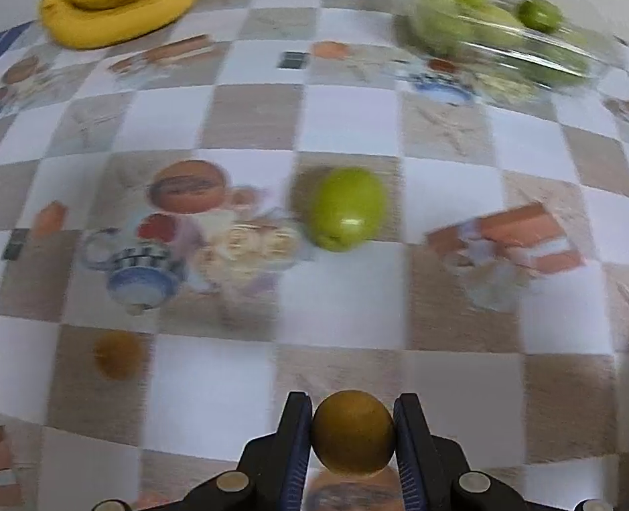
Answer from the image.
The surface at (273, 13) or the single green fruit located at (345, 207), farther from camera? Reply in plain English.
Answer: Comparing the surface at (273, 13) with the single green fruit located at (345, 207), the object at greater depth is the surface at (273, 13).
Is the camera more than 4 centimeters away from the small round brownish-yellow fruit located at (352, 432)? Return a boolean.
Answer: true
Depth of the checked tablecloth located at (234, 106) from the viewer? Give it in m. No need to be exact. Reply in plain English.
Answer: Relative to the camera, the checked tablecloth located at (234, 106) sits at a depth of 0.28 meters.
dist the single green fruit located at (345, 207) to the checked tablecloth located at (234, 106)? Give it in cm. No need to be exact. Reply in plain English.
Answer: The single green fruit located at (345, 207) and the checked tablecloth located at (234, 106) are 13 centimeters apart.
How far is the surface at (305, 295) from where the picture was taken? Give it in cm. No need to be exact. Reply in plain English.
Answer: The surface at (305, 295) lies at roughly 22 centimeters from the camera.
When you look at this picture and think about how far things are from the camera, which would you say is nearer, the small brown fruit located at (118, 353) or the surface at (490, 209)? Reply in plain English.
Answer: Of the small brown fruit located at (118, 353) and the surface at (490, 209), the camera is closer to the small brown fruit located at (118, 353).
